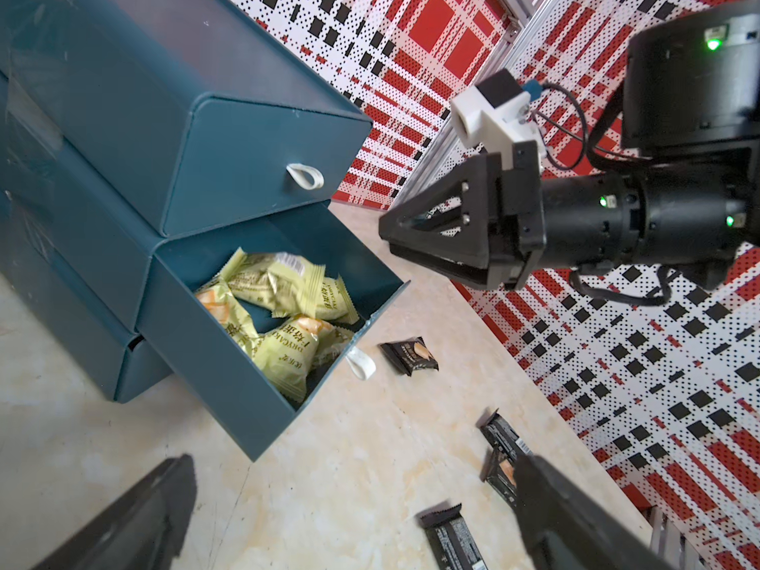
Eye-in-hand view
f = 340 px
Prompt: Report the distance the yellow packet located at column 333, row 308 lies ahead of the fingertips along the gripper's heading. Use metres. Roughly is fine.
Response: 0.21 m

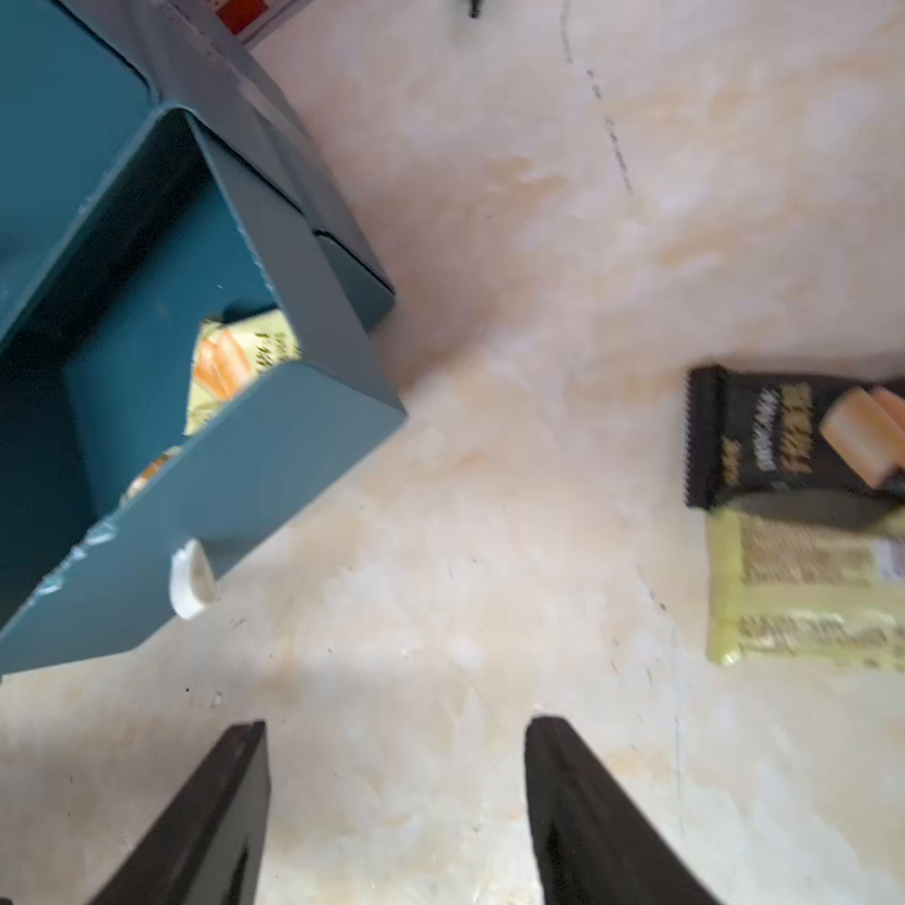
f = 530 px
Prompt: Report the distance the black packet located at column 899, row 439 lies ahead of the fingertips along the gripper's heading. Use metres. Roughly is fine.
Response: 0.09 m

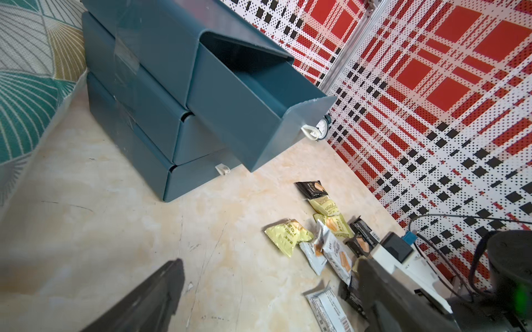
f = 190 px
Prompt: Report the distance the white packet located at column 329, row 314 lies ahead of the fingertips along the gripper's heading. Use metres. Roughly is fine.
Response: 0.09 m

